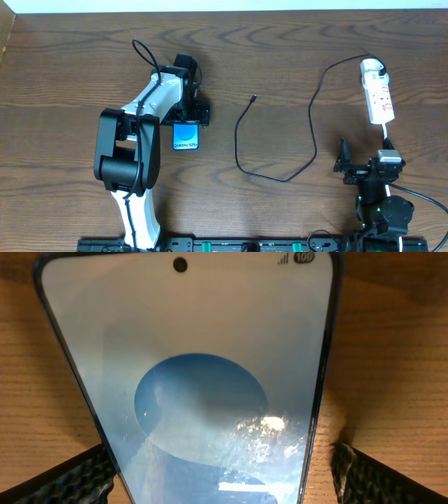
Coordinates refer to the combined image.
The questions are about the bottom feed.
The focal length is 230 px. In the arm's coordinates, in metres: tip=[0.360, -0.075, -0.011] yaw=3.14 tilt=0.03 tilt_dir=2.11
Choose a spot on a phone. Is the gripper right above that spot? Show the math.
Phone: at (209, 357)
Going straight down, the gripper lands at: (223, 458)
Offset right in the picture ≈ -0.005 m
Offset up in the picture ≈ 0.047 m
Picture right, in the arm's axes = (cos(yaw), sin(yaw)) = (cos(3.14), sin(3.14)) = (-1.000, 0.002)
Picture up, in the arm's axes = (-sin(yaw), cos(yaw)) = (-0.002, -1.000)
Move = offset right × picture right + offset up × picture up = -0.005 × (-1.000, 0.002) + 0.047 × (-0.002, -1.000) = (0.005, -0.047) m
Goal = tip + move = (0.360, -0.075) + (0.005, -0.047) = (0.365, -0.122) m
Length of the move = √(0.005² + (-0.047)²) = 0.047 m
Lined up (within 0.02 m)? 0.047 ≥ 0.02, so no
